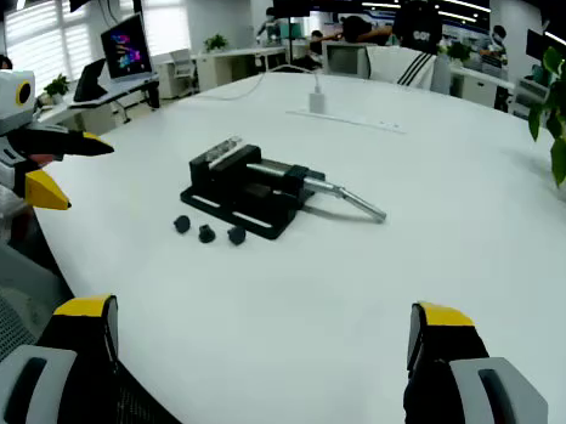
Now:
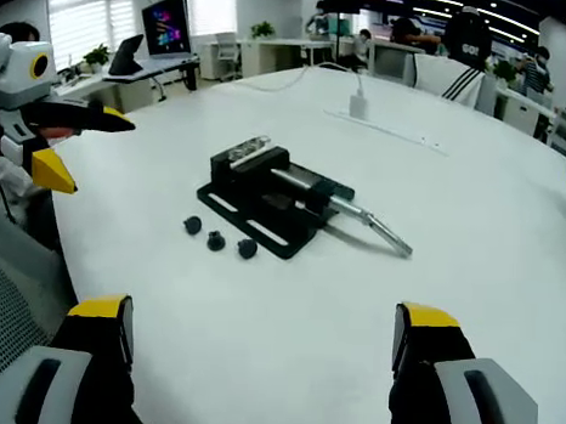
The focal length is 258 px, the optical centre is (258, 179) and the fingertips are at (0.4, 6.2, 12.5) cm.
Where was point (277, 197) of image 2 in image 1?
[256, 187]
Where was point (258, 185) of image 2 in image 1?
[236, 180]
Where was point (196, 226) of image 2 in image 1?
[185, 224]
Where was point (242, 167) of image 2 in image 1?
[219, 165]
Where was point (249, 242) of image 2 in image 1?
[237, 230]
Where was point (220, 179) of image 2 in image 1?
[200, 180]
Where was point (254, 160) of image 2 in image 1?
[230, 159]
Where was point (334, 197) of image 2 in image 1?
[307, 178]
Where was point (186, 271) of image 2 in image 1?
[182, 265]
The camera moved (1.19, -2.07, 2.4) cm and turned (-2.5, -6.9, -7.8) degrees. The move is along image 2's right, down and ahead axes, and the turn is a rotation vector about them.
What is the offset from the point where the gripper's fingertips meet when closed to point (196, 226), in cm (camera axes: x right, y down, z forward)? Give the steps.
Same point in image 1: (185, 224)
Lens distortion: small
Without the rotation = (185, 224) rotated by (2.5, 6.9, 7.8) degrees = (213, 204)
Parallax in y = 204 - 226 = -22 px
Pixels from centre = 204 - 179 = 25 px
Depth = (focal length · move down - pixels from centre · move ahead) / parallax = (258 · (-2.07) - 25 · 2.4) / (-22) = (-534.06 - 60) / (-22) = -594.06 / (-22) = 27.0 cm
Right of the camera ≈ -6.7 cm
Down from the camera ≈ 5.1 cm
From the fingertips = (right, down, depth) - fingertips = (-6.7, 5.1, 27.0) - (0.4, 6.2, 12.5) = (-7.1, -1.1, 14.5) cm
Is that point where the fingertips would close? no
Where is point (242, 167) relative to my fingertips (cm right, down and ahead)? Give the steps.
Same point in image 1: (219, 165)
Lens distortion: small
Without the rotation = (219, 165) rotated by (2.5, 6.9, 7.8) degrees = (253, 151)
Parallax in y = 151 - 167 = -16 px
Pixels from centre = 151 - 179 = -28 px
Depth = (focal length · move down - pixels from centre · move ahead) / parallax = (258 · (-2.07) - (-28) · 2.4) / (-16) = (-534.06 - (-67.2)) / (-16) = -466.86 / (-16) = 29.2 cm
Right of the camera = (x - centre x) · depth / focal length = (242 - 258) · 29.2 / 258 = -1.8 cm
Down from the camera = (y - centre y) · depth / focal length = (167 - 179) · 29.2 / 258 = -1.4 cm
From the fingertips = (right, down, depth) - fingertips = (-1.8, -1.4, 29.2) - (0.4, 6.2, 12.5) = (-2.2, -7.6, 16.7) cm
Is that point where the fingertips would close? no
